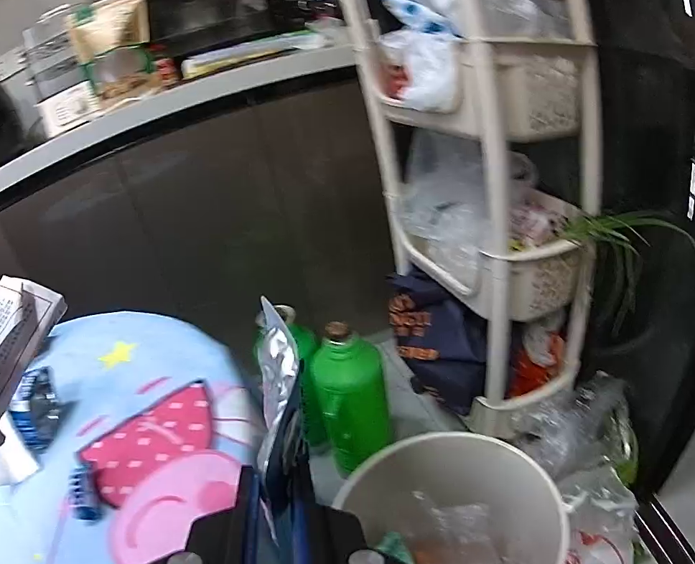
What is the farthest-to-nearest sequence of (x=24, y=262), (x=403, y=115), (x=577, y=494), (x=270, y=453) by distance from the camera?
(x=24, y=262) > (x=403, y=115) > (x=577, y=494) > (x=270, y=453)

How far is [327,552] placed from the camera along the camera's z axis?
0.078m

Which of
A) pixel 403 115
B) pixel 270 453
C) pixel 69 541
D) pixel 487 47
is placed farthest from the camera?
pixel 403 115

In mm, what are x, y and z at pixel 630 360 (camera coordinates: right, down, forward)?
(516, 111, 669)

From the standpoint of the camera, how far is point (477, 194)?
71.4cm

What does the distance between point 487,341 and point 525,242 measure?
190 millimetres

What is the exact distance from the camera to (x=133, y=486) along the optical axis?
26.1cm

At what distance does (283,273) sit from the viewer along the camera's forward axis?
3.467 feet

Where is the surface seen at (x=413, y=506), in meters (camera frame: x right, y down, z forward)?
(0.074, 0.222, 0.403)

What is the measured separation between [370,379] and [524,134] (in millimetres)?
466

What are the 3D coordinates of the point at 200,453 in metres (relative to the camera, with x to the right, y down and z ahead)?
(-0.102, 0.119, 0.280)

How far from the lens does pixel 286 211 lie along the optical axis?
3.268ft

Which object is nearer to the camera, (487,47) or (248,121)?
(487,47)

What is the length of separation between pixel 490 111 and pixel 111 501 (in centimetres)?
55.2

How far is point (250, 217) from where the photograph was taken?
971 millimetres

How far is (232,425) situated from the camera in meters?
0.303

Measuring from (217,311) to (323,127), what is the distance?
1.649 feet

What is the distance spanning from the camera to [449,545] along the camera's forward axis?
0.378 metres

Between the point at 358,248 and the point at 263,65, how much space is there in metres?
0.499

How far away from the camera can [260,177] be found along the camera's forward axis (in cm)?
94.3

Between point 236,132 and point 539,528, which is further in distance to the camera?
point 236,132

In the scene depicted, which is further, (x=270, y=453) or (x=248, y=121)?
(x=248, y=121)

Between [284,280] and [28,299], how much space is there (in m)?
0.927
